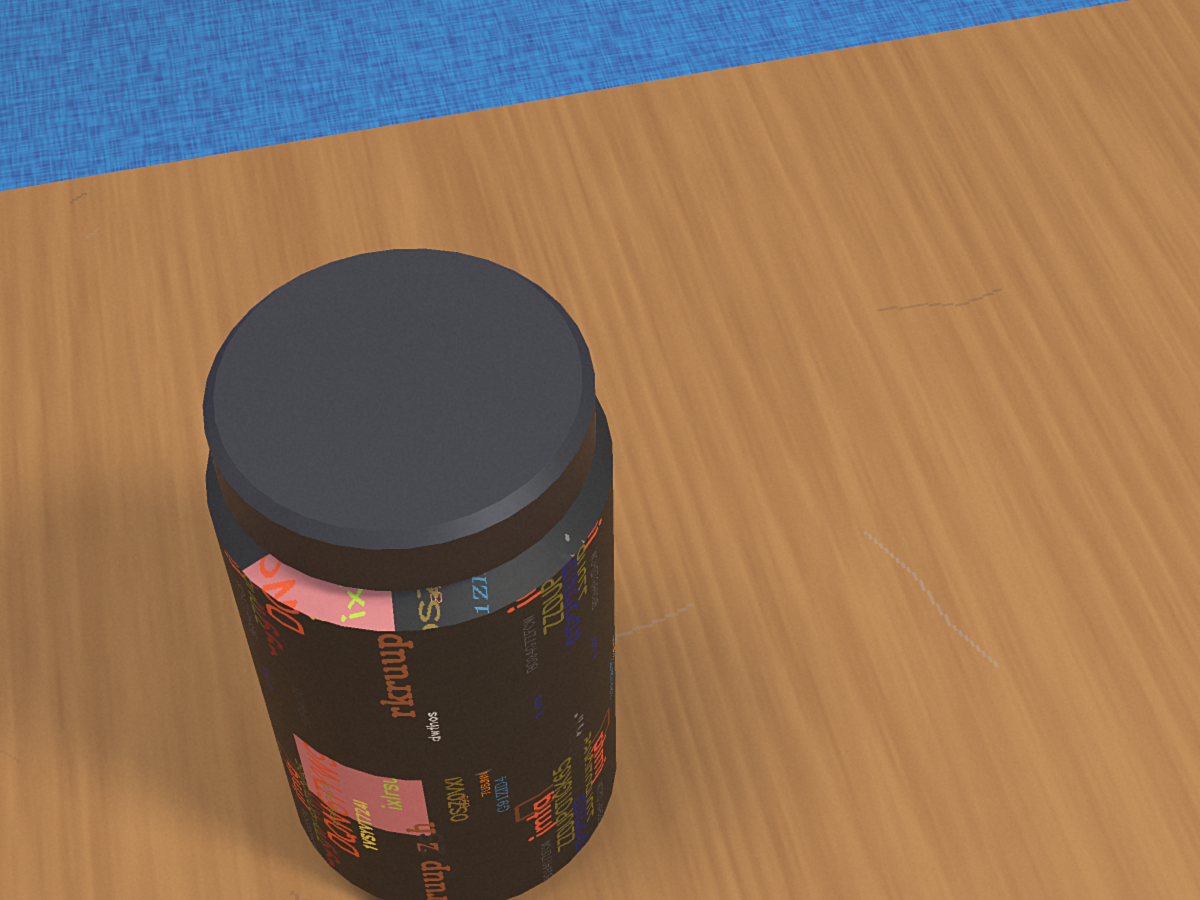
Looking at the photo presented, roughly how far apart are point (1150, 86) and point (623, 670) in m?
0.239

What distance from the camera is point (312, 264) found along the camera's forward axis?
489 mm

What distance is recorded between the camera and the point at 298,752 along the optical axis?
34.3 cm

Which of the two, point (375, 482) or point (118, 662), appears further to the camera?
point (118, 662)

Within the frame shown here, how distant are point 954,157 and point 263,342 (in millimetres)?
262

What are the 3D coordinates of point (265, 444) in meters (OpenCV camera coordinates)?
(-0.051, -0.001, 0.291)

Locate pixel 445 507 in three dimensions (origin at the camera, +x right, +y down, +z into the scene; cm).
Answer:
(-2.3, 0.9, 28.3)

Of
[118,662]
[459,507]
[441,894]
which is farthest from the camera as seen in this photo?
[118,662]

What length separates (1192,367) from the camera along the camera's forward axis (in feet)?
1.523

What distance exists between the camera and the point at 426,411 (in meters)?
0.295

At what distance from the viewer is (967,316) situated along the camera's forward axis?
1.560 feet

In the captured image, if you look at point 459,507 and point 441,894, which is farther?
point 441,894

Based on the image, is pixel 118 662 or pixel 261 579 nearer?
pixel 261 579

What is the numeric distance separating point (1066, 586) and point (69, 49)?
1259mm

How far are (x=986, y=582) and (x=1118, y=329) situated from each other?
0.284 ft

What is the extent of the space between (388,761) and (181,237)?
0.702 feet

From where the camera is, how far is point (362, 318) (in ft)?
1.006

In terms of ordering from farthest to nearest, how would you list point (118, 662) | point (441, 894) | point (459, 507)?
point (118, 662)
point (441, 894)
point (459, 507)

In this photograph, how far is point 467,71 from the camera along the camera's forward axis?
58.74 inches

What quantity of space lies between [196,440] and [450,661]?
17.2 centimetres

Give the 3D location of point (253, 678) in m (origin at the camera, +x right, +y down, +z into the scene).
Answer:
(-0.075, 0.050, 0.413)

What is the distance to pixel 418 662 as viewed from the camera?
30.1 cm

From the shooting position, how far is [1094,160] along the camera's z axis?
0.510 metres
